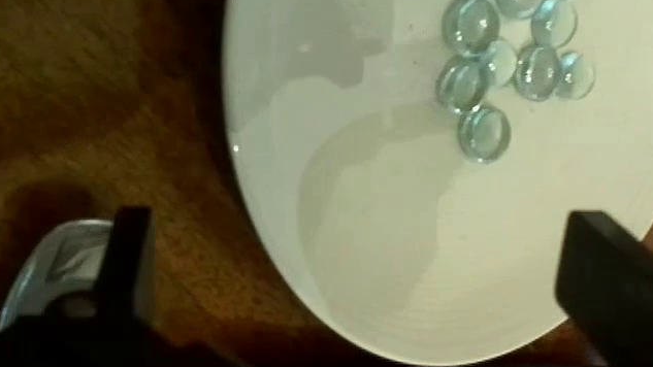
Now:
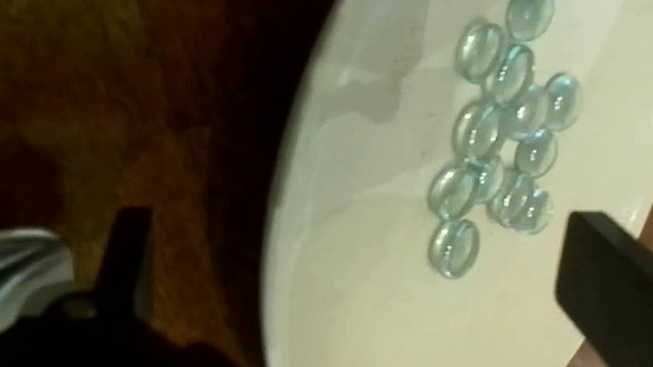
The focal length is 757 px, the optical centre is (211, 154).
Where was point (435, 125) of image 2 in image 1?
[418, 34]
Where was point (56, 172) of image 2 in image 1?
[74, 172]
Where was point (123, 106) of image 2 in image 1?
[110, 110]
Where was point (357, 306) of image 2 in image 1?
[391, 209]
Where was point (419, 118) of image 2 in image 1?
[396, 34]
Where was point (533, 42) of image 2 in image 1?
out of view
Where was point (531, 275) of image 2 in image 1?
[590, 136]
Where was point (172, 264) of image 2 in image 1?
[200, 215]
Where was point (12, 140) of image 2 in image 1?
[32, 160]
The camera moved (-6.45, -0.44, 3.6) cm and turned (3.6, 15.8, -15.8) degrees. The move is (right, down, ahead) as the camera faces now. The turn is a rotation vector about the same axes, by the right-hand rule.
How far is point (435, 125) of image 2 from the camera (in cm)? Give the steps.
In image 1: (418, 34)
Lens distortion: small
Corrected for the turn = (418, 34) rotated by (-3.6, -15.8, 15.8) degrees = (223, 116)
Parallax in x = 223 − 435 = -212 px
Pixels from centre = 223 − 211 = 12 px
Depth = (focal length × move right − pixels from centre × move ahead) / parallax = (757 × (-6.45) − 12 × 3.6) / (-212) = (-4882.65 − 43.2) / (-212) = -4925.85 / (-212) = 23.2 cm
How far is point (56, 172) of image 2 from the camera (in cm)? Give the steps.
In image 1: (74, 172)
Lens distortion: small
Corrected for the turn = (74, 172) rotated by (-3.6, -15.8, 15.8) degrees = (-164, 151)
Parallax in x = -164 − 56 = -220 px
Pixels from centre = -164 − 211 = -375 px
Depth = (focal length × move right − pixels from centre × move ahead) / parallax = (757 × (-6.45) − (-375) × 3.6) / (-220) = (-4882.65 − (-1350)) / (-220) = -3532.65 / (-220) = 16.1 cm
